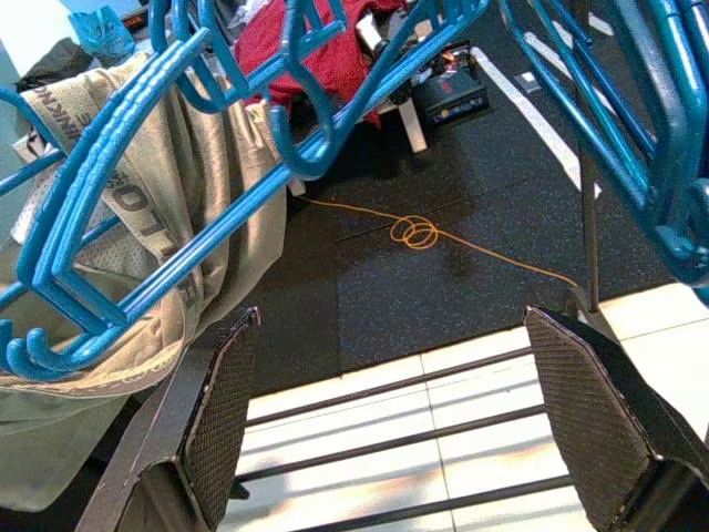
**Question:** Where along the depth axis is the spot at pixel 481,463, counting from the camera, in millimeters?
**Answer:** 796

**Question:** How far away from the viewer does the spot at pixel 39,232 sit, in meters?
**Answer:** 0.166

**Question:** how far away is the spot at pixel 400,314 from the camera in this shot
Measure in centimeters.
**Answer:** 105.9

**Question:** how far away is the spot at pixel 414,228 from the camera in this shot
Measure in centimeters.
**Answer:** 124.0

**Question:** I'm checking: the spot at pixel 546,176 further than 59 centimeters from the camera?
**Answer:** yes

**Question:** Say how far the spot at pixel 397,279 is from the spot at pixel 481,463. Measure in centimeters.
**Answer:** 47.4

